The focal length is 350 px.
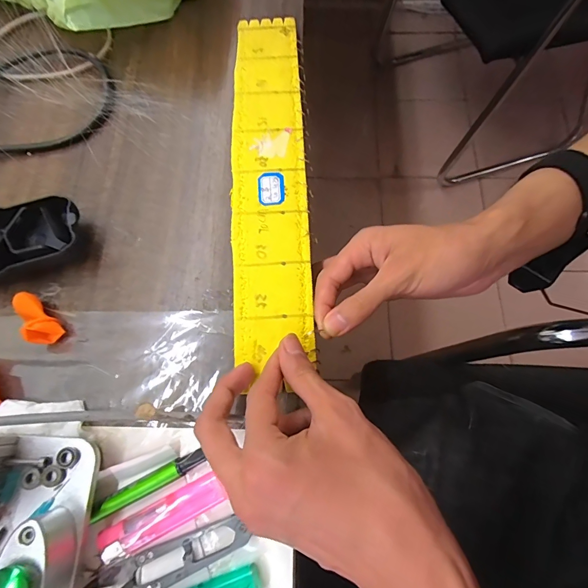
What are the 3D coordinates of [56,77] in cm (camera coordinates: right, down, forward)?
(-22.3, -20.3, 32.8)

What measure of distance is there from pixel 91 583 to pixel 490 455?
0.326 m

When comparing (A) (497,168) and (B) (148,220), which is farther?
(A) (497,168)

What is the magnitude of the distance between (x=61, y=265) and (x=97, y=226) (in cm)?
4.1

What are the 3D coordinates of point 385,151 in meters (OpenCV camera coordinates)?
(0.285, -0.446, 1.102)

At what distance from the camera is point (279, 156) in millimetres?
292

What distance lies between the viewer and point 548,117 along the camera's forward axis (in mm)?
1113

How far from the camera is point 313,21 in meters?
1.115

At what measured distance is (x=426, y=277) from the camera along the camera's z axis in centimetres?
22.7

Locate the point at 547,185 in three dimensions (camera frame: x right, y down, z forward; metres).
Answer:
(0.175, -0.075, 0.244)

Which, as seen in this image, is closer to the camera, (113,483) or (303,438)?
(303,438)

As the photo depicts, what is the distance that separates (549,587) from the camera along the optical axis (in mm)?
265

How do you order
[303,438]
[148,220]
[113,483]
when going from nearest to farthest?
[303,438]
[113,483]
[148,220]

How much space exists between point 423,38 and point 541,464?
134.2 centimetres

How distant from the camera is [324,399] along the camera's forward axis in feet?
0.629

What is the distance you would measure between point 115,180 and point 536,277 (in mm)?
364

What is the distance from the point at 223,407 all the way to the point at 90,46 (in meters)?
0.371

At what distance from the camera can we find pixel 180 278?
0.905 feet

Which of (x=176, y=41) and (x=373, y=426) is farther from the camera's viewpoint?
(x=176, y=41)

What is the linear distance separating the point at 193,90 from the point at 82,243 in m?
0.177

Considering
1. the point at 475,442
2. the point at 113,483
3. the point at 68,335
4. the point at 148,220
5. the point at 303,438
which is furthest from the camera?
the point at 475,442

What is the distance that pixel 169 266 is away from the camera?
280 mm

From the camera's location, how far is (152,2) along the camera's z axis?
1.106ft
